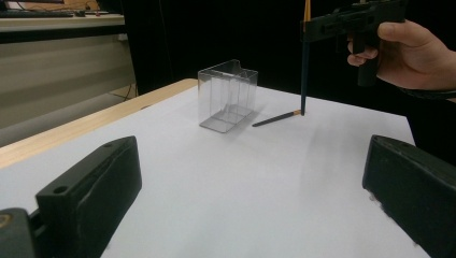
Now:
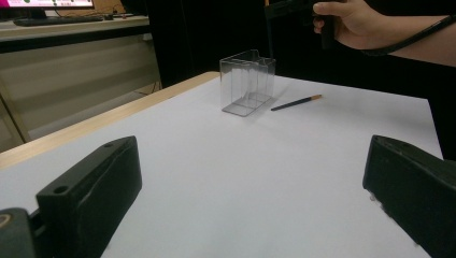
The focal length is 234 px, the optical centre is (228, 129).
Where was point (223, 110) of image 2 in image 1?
[200, 125]
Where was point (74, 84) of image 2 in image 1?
[39, 84]
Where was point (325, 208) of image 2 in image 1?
[314, 247]
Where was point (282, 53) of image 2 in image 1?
[263, 61]
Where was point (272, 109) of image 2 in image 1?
[254, 124]
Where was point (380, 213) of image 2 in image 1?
[373, 252]
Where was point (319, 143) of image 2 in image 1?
[305, 165]
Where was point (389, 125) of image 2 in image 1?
hidden
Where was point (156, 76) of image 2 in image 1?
[131, 79]
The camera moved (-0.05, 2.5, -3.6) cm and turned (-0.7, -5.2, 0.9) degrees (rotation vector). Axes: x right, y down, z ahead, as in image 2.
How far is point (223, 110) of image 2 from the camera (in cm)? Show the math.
Match in image 1: (200, 125)
Lens distortion: small
With the camera's turn undone = (200, 125) rotated by (0.7, 5.2, -0.9) degrees = (221, 122)
Parallax in y = 122 - 110 = 12 px
Pixels from centre = 122 - 129 = -7 px
Depth = (focal length * move down - pixels from centre * move ahead) / parallax = (234 * 2.5 - (-7) * (-3.6)) / 12 = (585 - 25.2) / 12 = 559.8 / 12 = 46.6 cm
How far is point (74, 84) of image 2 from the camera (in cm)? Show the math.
Match in image 1: (39, 84)
Lens distortion: small
With the camera's turn undone = (39, 84) rotated by (0.7, 5.2, -0.9) degrees = (71, 87)
Parallax in x = 71 - 74 = -3 px, too small to triangulate
Depth by eye ≈ 142.0 cm
